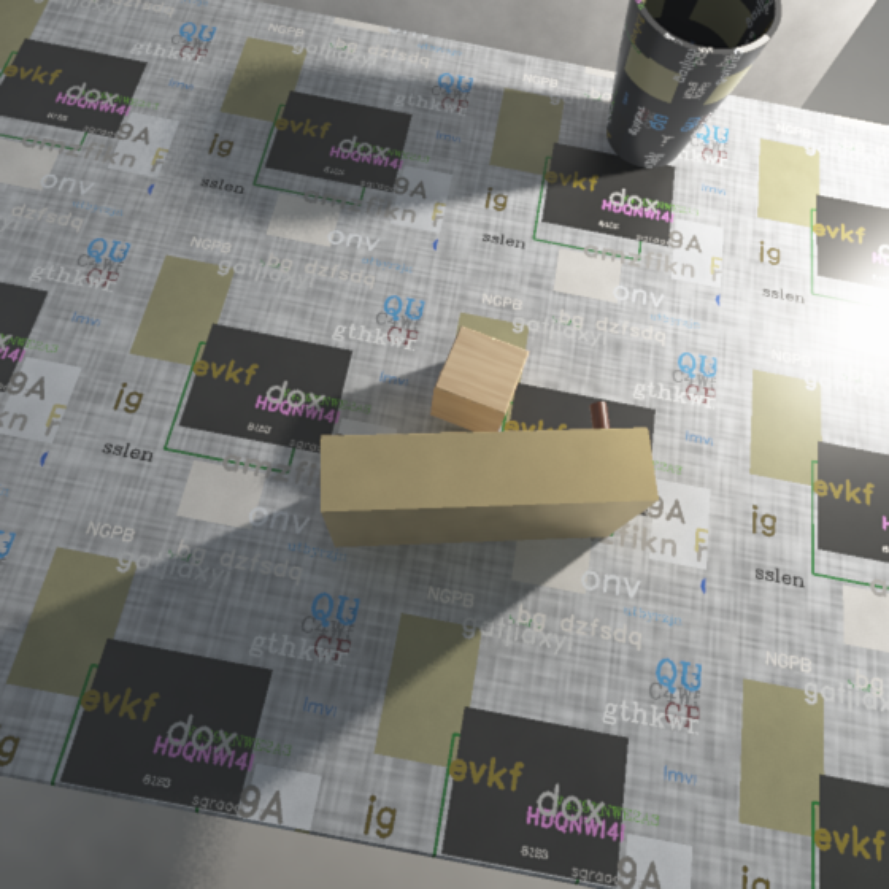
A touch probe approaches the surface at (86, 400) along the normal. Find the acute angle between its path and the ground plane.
about 90 deg
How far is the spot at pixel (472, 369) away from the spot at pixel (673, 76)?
about 20.9 cm
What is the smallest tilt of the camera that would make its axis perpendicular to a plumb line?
about 70 deg
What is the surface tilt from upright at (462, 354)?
about 90 deg
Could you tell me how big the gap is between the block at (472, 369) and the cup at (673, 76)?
about 18.2 cm
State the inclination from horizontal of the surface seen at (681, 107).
about 82 deg
